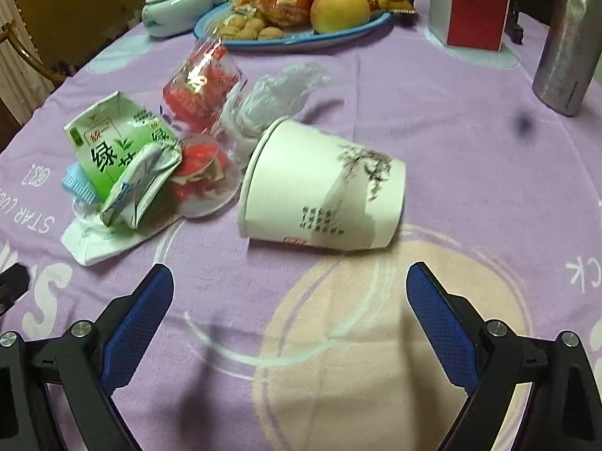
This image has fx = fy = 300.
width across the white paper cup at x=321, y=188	0.086 m
